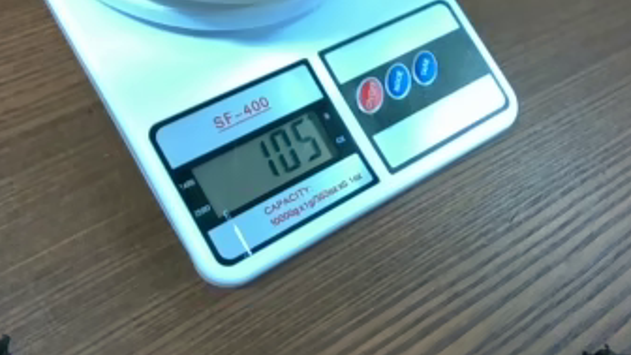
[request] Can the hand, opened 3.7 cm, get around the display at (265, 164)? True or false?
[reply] true
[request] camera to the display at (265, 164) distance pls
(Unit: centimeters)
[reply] Roughly 22.0 cm.
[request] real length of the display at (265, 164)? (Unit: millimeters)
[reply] That's around 50 mm.
